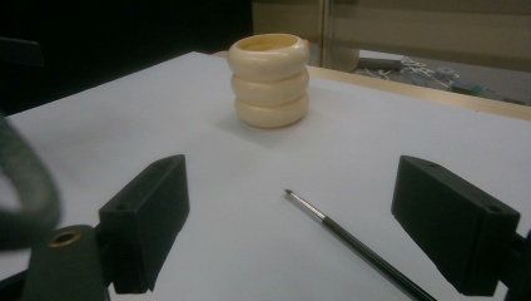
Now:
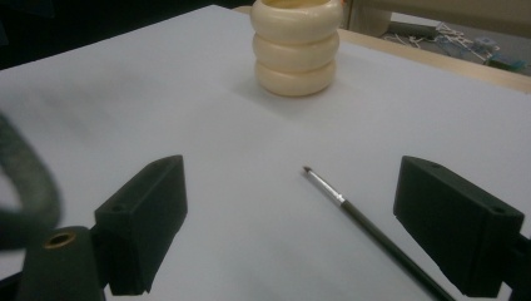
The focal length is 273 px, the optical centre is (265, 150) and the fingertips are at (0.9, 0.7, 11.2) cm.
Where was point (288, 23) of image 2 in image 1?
[261, 63]
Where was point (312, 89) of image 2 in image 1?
[289, 120]
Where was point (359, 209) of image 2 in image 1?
[339, 224]
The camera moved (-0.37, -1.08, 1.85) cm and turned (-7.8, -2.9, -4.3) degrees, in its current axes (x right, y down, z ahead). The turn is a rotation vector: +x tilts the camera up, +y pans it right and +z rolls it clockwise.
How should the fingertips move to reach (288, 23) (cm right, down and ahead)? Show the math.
Match in image 1: (261, 63)
Lens distortion: small
Corrected for the turn = (261, 63) rotated by (7.8, 2.9, 4.3) degrees = (283, 20)
Parallax in x = 283 - 288 = -5 px, too small to triangulate
Estimated depth ≈ 27.4 cm
Right of the camera = (x - centre x) * depth / focal length = (288 - 265) * 27.4 / 273 = 2.3 cm
Down from the camera = (y - centre y) * depth / focal length = (23 - 150) * 27.4 / 273 = -12.7 cm
From the fingertips = (right, down, depth) - fingertips = (2.3, -12.7, 27.4) - (0.9, 0.7, 11.2) = (1.4, -13.4, 16.2) cm
Would the fingertips close on that exact spot? no
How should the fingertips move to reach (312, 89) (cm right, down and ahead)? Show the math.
Match in image 1: (289, 120)
Lens distortion: small
Corrected for the turn = (289, 120) rotated by (7.8, 2.9, 4.3) degrees = (307, 84)
Parallax in x = 307 - 312 = -5 px, too small to triangulate
Estimated depth ≈ 32.5 cm
Right of the camera = (x - centre x) * depth / focal length = (312 - 265) * 32.5 / 273 = 5.6 cm
Down from the camera = (y - centre y) * depth / focal length = (89 - 150) * 32.5 / 273 = -7.3 cm
From the fingertips = (right, down, depth) - fingertips = (5.6, -7.3, 32.5) - (0.9, 0.7, 11.2) = (4.7, -8.0, 21.3) cm
Would the fingertips close on that exact spot? no
